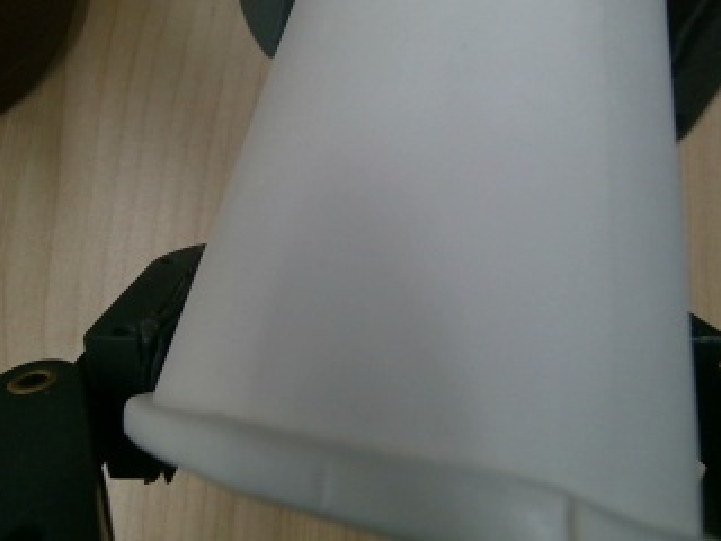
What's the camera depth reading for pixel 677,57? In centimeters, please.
7.3 centimeters
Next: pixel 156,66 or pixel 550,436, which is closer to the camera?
pixel 550,436
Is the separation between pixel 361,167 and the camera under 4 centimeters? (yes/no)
no
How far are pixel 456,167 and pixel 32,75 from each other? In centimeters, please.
14.9 centimeters
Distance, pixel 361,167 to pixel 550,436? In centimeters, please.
3.9 centimeters
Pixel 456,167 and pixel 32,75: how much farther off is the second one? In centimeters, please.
8.3 centimeters
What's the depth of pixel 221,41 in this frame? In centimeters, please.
16.1 centimeters
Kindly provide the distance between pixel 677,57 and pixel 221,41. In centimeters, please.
13.5 centimeters
